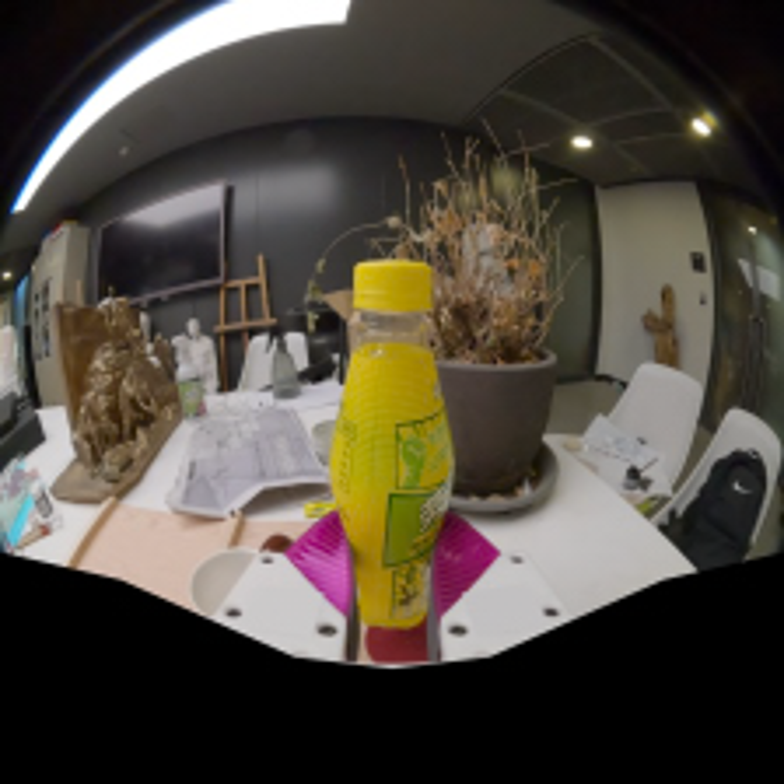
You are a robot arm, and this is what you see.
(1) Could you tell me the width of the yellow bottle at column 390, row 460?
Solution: 1.6 inches
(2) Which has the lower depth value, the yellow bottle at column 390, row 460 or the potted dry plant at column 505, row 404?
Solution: The yellow bottle
